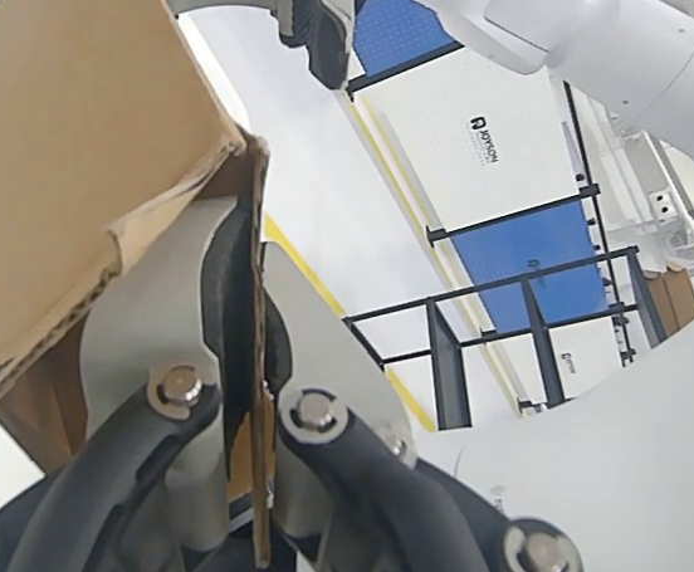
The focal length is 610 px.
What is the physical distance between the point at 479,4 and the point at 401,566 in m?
0.394

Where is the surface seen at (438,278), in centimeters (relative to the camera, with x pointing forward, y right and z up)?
(418.1, 60.2, 5.4)

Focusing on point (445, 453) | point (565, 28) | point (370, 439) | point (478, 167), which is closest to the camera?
point (370, 439)

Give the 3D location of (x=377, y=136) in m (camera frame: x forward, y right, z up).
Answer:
(3.745, 0.189, 0.923)

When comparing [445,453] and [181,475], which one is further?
[445,453]

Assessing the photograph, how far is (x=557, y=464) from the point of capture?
0.481m

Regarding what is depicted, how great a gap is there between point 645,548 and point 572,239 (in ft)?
12.105

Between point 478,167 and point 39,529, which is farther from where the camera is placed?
point 478,167

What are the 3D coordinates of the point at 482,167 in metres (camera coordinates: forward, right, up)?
(3.889, 0.839, 0.741)

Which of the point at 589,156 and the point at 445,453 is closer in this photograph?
the point at 445,453

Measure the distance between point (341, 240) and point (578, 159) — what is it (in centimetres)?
183.0

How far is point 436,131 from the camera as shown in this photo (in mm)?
3773

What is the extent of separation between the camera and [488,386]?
13.211 ft

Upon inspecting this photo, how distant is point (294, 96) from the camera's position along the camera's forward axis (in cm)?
278.9

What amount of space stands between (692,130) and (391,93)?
3360mm

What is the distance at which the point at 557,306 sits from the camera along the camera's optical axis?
3.239 metres

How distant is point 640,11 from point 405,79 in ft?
10.973

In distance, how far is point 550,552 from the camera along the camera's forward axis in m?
0.077

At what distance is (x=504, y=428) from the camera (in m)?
0.552

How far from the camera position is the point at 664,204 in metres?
4.535

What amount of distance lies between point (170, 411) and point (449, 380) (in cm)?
215.5

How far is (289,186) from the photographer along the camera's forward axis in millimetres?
2456

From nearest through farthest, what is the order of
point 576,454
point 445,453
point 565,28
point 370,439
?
point 370,439 < point 565,28 < point 576,454 < point 445,453
